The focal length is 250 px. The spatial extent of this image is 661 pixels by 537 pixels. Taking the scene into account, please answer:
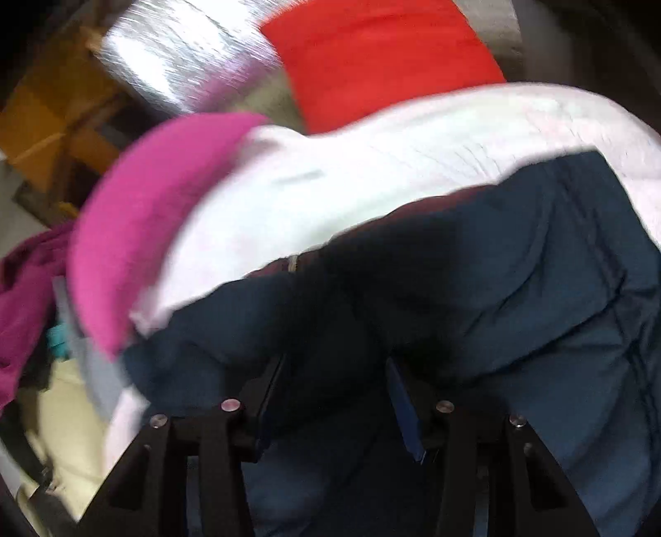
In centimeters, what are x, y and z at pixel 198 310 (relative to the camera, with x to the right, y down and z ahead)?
(-8.4, 1.3, 14.0)

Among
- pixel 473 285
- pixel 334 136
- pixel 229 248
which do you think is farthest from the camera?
pixel 334 136

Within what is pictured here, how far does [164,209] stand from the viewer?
0.238m

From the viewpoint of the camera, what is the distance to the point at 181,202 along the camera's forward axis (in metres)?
0.253

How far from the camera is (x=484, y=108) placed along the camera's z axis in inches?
8.62

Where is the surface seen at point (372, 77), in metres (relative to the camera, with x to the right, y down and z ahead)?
(0.060, -0.343, 0.301)

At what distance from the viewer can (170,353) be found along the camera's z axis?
13.7cm

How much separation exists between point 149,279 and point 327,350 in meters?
0.335

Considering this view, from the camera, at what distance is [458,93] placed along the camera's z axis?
25.5cm

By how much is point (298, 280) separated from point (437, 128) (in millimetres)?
252

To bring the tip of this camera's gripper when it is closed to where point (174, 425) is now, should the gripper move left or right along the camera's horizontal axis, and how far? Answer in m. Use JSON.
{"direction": "left", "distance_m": 0.055}

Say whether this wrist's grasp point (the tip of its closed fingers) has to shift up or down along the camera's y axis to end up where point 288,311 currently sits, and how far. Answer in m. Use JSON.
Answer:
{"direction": "up", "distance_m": 0.026}

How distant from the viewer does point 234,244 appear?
0.882 feet

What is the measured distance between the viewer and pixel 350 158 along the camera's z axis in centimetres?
27.4

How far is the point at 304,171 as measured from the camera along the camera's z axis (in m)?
0.290

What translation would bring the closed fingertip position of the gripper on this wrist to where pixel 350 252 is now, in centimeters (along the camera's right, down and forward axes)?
(0.7, -5.6, 0.1)

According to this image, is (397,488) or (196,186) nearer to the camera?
(397,488)

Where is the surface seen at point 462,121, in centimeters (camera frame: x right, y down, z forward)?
(15.1, -19.9, 22.4)

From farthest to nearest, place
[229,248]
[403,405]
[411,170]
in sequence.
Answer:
1. [229,248]
2. [411,170]
3. [403,405]

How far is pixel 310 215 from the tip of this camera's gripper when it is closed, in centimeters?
17.7

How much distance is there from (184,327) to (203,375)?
0.111ft

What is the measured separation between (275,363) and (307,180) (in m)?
0.241

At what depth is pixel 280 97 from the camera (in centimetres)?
52.7

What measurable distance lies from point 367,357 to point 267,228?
0.194 metres

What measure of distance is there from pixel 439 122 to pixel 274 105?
1.716 ft

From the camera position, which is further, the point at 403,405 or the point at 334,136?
the point at 334,136

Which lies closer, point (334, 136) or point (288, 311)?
point (288, 311)
